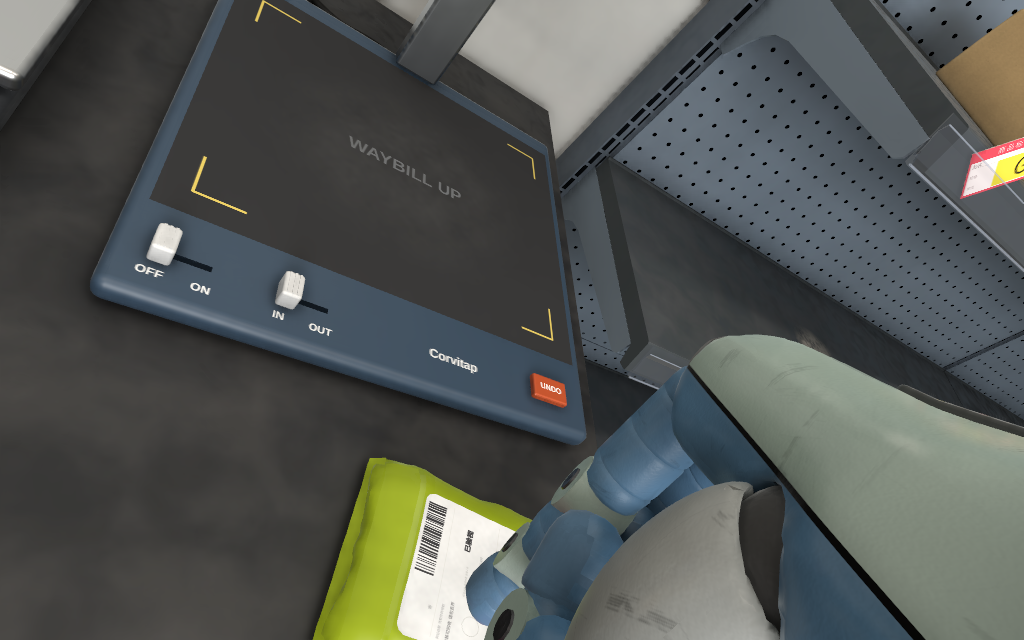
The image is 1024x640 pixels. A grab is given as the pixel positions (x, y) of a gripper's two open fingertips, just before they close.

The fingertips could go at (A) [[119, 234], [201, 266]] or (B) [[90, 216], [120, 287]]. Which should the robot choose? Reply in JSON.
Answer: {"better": "A", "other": "misses"}

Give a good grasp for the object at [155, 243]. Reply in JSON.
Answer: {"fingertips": [[128, 234], [195, 261]]}

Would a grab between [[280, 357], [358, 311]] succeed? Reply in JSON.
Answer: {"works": false, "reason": "misses"}

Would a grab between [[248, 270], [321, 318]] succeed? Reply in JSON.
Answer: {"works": true}

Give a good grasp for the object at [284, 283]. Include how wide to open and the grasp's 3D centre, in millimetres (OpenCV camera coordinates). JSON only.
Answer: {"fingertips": [[258, 283], [313, 304]], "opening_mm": 34, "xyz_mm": [-135, -15, 384]}

